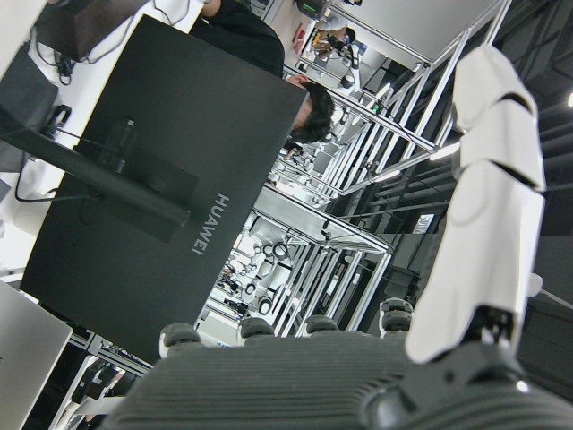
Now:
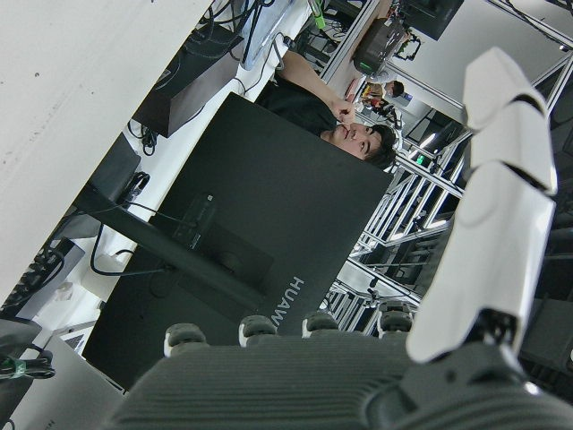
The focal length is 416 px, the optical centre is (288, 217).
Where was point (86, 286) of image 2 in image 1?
[19, 225]
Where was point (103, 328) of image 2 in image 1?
[37, 257]
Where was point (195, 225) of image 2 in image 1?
[119, 150]
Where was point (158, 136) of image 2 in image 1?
[74, 64]
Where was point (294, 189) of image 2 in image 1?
[213, 109]
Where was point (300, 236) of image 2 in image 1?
[222, 154]
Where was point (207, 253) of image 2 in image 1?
[133, 178]
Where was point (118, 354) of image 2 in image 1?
[55, 282]
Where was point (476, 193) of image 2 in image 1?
on the gripper
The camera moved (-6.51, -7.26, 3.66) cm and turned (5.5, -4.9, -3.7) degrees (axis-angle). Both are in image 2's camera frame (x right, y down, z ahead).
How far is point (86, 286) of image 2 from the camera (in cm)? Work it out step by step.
In image 1: (19, 225)
Lens distortion: small
Corrected for the turn = (19, 225) rotated by (-5.5, 4.9, 3.7) degrees = (65, 248)
Disparity in y = 248 - 286 = -38 px
Pixels from centre = 248 - 217 = 31 px
Depth = (focal length × move down - pixels from centre × move ahead) / disparity = (416 × (-7.26) - 31 × 3.66) / (-38) = (-3020.16 - 113.46) / (-38) = -3133.62 / (-38) = 82.5 cm
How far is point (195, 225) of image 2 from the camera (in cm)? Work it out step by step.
In image 1: (119, 150)
Lens distortion: small
Corrected for the turn = (119, 150) rotated by (-5.5, 4.9, 3.7) degrees = (164, 183)
Disparity in y = 183 - 225 = -42 px
Pixels from centre = 183 - 217 = -34 px
Depth = (focal length × move down - pixels from centre × move ahead) / disparity = (416 × (-7.26) - (-34) × 3.66) / (-42) = (-3020.16 - (-124.44)) / (-42) = -2895.72 / (-42) = 68.9 cm
